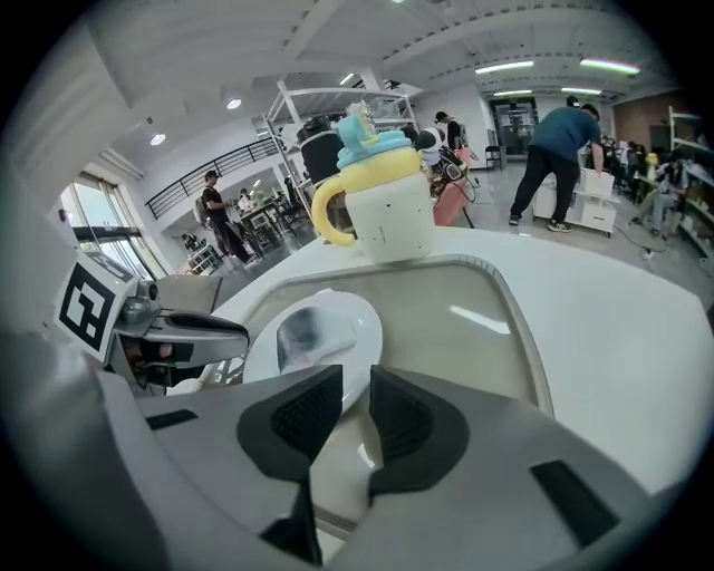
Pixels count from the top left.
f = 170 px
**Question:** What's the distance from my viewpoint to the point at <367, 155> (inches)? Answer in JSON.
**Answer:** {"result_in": 6.1}

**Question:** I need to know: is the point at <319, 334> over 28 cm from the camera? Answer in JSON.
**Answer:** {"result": false}

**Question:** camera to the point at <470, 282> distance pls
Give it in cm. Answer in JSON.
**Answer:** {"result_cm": 15.6}

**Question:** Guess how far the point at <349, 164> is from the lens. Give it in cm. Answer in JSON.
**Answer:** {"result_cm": 17.4}

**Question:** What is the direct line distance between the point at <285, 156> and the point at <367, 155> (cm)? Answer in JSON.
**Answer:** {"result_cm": 217.7}

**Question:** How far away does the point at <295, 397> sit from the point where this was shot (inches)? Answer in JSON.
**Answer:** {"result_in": 2.6}

